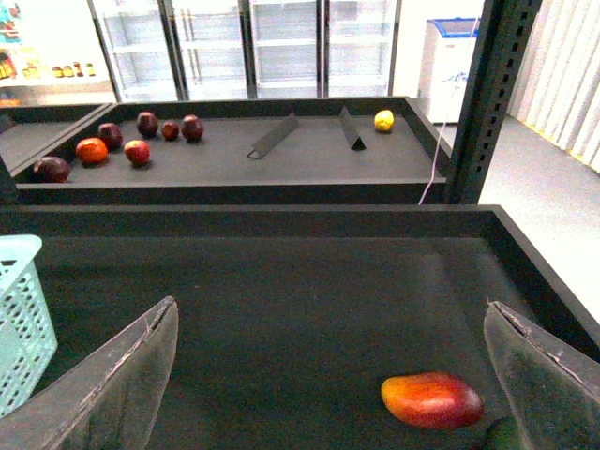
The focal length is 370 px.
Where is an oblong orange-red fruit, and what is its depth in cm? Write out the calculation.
Pixel: (434, 400)
Edges: (383, 400), (481, 400)
Span in pixels = 481 − 383 = 98 px
True span ≈ 11.9 cm
Distance = focal length × true span / span in pixels = 370 × 11.9 / 98 = 44.9 cm
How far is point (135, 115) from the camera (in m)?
1.564
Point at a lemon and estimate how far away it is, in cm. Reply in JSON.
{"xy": [384, 119], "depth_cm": 136.3}
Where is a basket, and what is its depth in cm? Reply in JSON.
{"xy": [28, 339], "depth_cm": 50.4}
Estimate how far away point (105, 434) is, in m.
0.069
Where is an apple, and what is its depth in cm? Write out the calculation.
Pixel: (136, 149)
Edges: (136, 140), (136, 166)
Span in pixels = 166 − 140 = 26 px
True span ≈ 8.3 cm
Distance = focal length × true span / span in pixels = 370 × 8.3 / 26 = 118.1 cm
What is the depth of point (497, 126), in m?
0.735
